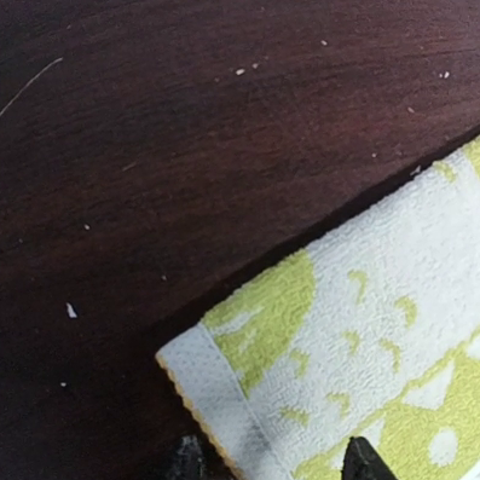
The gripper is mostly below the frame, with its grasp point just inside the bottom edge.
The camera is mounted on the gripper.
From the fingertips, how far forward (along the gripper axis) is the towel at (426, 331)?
4.2 centimeters.
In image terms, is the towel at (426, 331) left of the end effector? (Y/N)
N.
